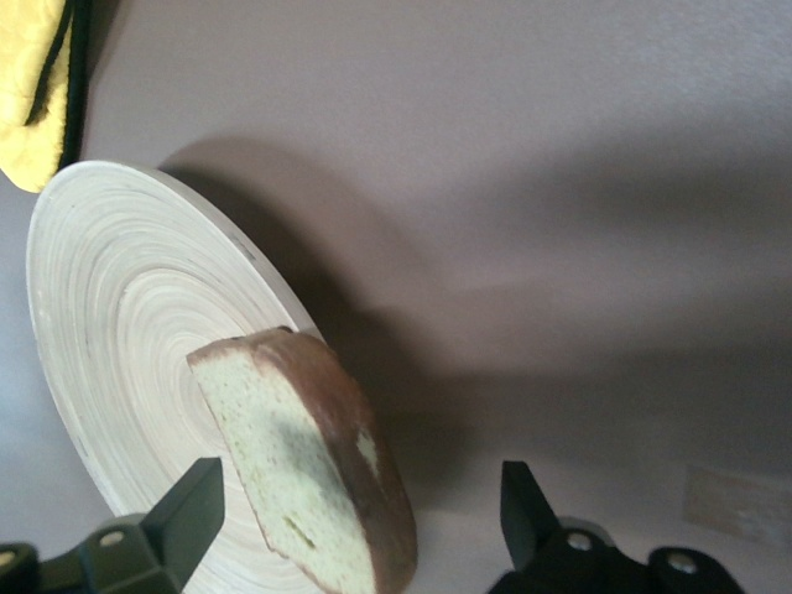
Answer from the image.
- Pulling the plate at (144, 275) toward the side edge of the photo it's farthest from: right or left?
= right
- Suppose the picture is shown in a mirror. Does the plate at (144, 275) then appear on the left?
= no
